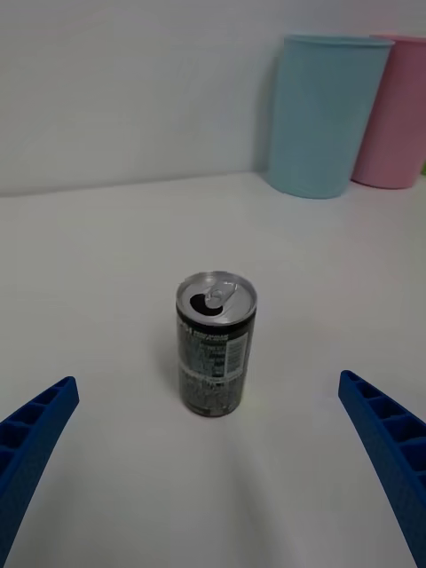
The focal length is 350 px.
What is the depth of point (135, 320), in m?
0.353
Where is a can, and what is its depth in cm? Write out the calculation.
Position in the image: (216, 346)
Opposite edges: (177, 344), (250, 344)
Apparent size = 250 - 177 = 73 px
Real size ≈ 4.9 cm
Depth = focal length · real size / apparent size = 350 · 4.9 / 73 = 23.5 cm
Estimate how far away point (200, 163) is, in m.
0.646
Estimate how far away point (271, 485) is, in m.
0.232
